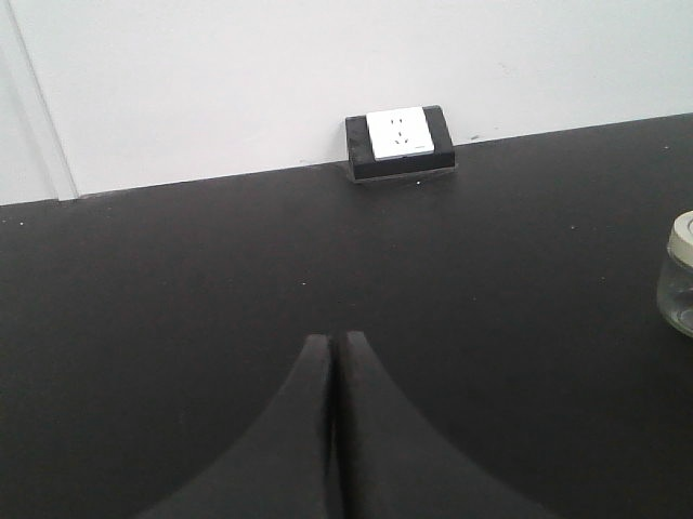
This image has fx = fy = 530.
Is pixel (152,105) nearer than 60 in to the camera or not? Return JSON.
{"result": true}
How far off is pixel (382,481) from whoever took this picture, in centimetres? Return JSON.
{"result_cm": 6.4}
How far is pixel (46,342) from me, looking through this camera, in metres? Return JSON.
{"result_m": 0.490}
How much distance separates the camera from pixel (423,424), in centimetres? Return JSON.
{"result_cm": 7.9}
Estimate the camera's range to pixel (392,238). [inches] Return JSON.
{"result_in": 23.8}
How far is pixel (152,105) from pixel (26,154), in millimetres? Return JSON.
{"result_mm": 196}
